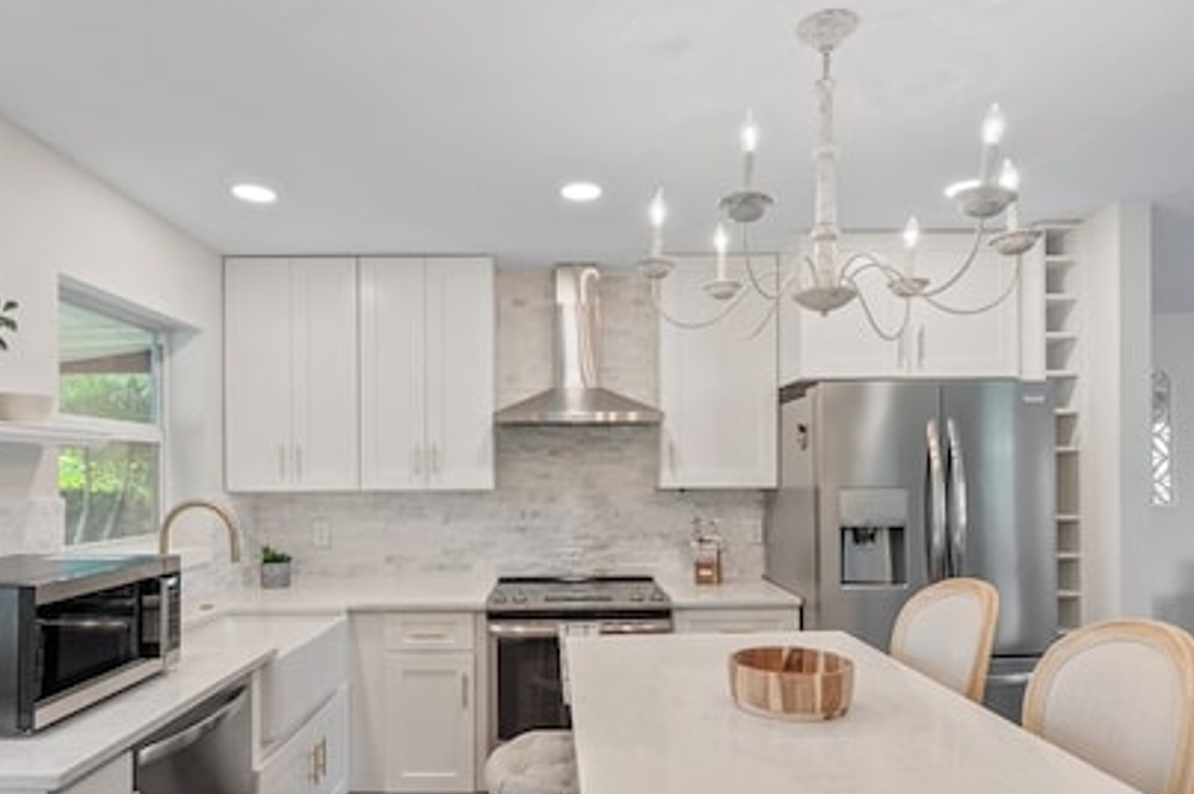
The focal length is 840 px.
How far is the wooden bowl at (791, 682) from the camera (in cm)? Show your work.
Edges: (728, 674), (854, 686)
True size: about 25.7 cm
Apparent size = sqrt((854 - 728)^2 + (686 - 674)^2) = 127 px
Distance = focal length * true size / apparent size = 840 * 25.7 / 127 = 170.0 cm
